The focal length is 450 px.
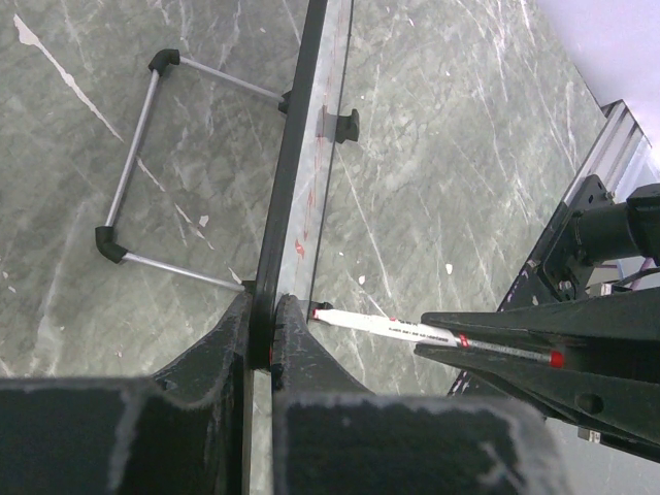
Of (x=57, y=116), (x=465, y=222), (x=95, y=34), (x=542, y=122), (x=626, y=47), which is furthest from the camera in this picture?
(x=626, y=47)

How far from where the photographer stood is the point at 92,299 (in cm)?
25.9

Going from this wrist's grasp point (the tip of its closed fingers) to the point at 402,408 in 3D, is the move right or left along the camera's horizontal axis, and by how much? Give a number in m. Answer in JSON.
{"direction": "right", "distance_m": 0.027}

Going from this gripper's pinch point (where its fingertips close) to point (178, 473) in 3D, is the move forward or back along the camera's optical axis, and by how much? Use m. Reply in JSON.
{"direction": "back", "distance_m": 0.097}

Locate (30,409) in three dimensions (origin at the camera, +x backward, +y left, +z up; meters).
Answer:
(-0.033, 0.024, -0.013)

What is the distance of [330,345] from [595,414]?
0.196 metres

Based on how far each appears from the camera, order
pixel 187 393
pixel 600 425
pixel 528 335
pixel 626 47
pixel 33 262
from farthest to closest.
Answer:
pixel 626 47
pixel 33 262
pixel 528 335
pixel 600 425
pixel 187 393

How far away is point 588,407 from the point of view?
7.29 inches

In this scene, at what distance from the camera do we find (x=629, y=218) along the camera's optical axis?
509 millimetres

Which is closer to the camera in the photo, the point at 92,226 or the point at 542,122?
the point at 92,226

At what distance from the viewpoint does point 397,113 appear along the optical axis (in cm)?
44.1

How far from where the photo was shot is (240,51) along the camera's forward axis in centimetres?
35.3

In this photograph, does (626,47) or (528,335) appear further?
(626,47)

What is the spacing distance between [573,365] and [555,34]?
23.38 inches

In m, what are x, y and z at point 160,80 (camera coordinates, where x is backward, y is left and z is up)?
(-0.309, 0.122, 0.120)

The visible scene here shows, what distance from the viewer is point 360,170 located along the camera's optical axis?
1.313 ft

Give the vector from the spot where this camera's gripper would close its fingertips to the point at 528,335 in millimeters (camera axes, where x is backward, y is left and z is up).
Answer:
(-66, -112, -22)

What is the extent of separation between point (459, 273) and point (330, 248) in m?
0.151

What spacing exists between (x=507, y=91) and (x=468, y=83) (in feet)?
0.233

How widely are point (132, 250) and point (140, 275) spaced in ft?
0.058

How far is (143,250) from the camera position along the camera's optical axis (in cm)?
28.2

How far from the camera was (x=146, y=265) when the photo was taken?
28.1 centimetres

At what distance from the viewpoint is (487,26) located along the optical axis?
1.836 feet

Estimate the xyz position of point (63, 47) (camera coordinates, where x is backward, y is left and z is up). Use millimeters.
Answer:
(-275, 176, 132)

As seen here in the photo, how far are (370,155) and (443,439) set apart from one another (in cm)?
39.0

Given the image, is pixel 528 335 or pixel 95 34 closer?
pixel 528 335

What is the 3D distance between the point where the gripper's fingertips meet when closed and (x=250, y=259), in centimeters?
18.0
